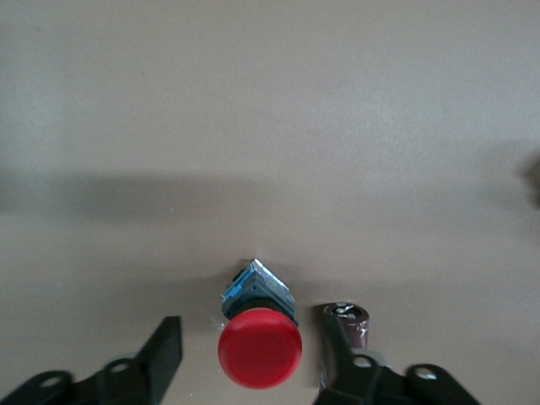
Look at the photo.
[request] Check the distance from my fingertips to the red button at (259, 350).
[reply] 21 millimeters
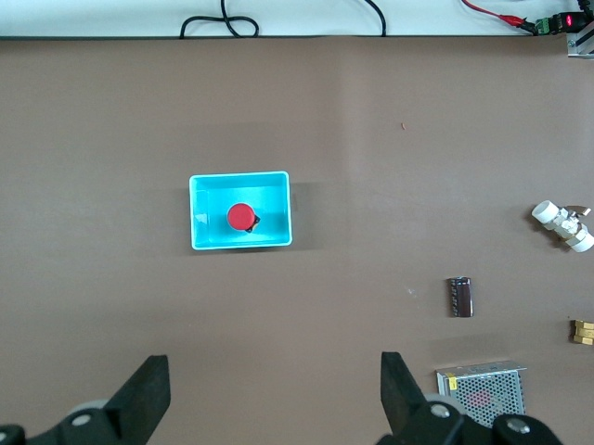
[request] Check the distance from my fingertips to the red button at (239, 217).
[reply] 362 millimeters
